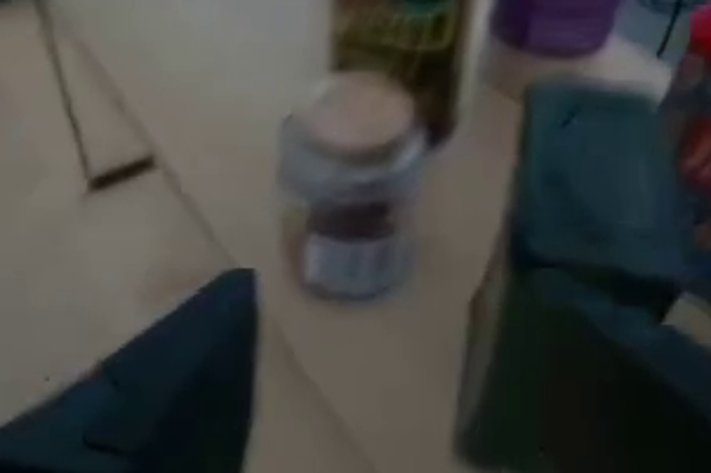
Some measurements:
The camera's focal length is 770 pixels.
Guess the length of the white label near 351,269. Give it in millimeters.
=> 29 mm.
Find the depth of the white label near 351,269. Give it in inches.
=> 8.3 in.
